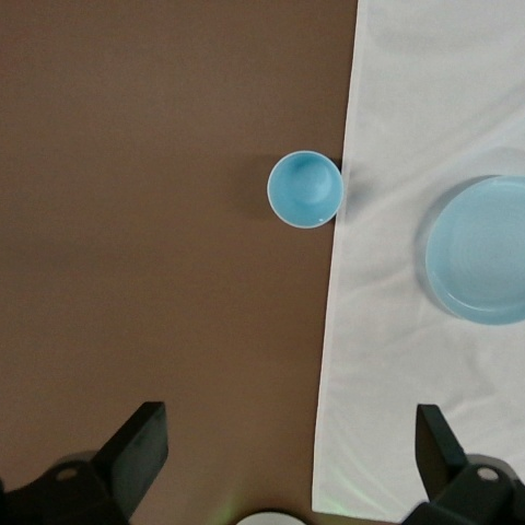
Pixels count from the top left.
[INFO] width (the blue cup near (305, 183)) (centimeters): 8.0
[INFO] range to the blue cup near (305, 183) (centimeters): 47.2
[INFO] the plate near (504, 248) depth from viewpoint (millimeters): 512
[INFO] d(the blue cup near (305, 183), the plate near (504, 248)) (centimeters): 25.3
